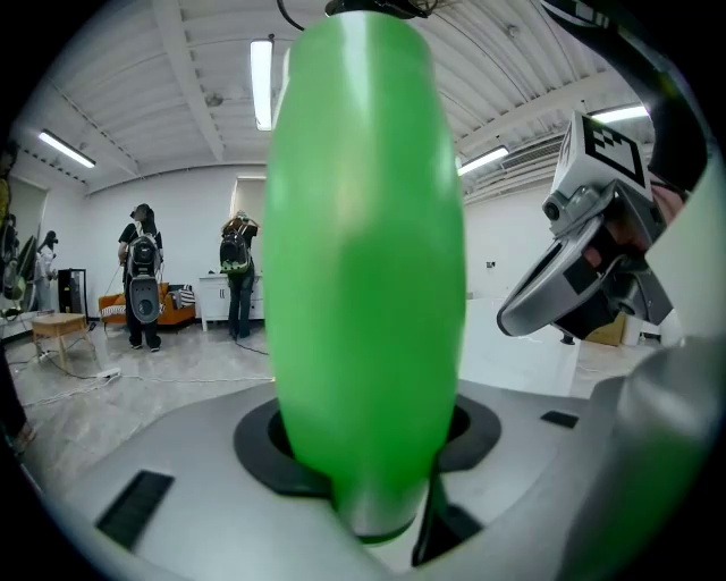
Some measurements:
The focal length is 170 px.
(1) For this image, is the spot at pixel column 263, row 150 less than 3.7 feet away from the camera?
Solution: No
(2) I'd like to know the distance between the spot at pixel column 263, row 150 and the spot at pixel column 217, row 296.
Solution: 7.8 feet
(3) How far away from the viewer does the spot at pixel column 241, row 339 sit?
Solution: 5.5 feet
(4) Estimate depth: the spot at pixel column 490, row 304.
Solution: 3.3 feet
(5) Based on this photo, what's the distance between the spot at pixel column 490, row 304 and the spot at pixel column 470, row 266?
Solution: 9.9 feet
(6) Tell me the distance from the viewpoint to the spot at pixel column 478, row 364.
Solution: 3.4 feet
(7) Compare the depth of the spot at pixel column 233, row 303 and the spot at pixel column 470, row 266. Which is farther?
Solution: The spot at pixel column 470, row 266
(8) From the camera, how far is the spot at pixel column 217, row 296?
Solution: 6.0 feet
